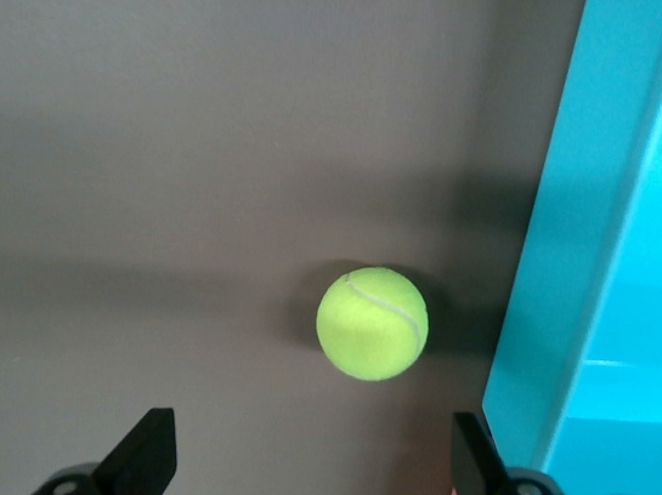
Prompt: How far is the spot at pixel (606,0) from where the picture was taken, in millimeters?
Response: 233 mm or so.

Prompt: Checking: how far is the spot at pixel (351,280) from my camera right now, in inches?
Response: The spot at pixel (351,280) sits about 10.7 in away.

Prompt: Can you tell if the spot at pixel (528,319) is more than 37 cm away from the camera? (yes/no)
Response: No

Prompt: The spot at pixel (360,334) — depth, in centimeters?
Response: About 25.9 cm.

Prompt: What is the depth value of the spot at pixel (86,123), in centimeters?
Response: The spot at pixel (86,123) sits about 26.9 cm away.

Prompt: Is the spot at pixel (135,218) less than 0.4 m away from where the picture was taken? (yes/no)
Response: Yes

